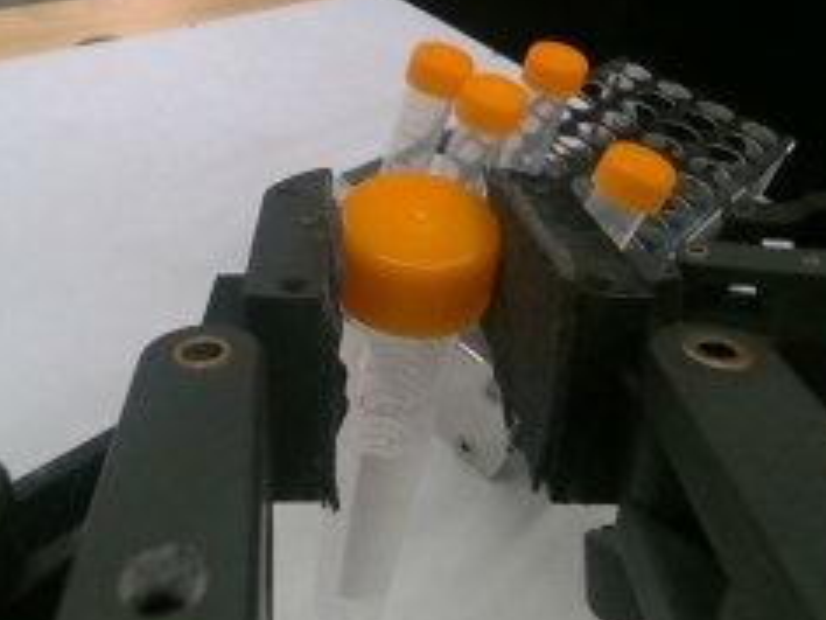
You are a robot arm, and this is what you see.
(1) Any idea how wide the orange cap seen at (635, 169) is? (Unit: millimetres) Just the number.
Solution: 20
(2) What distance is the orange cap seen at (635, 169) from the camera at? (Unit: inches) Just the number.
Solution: 8.4
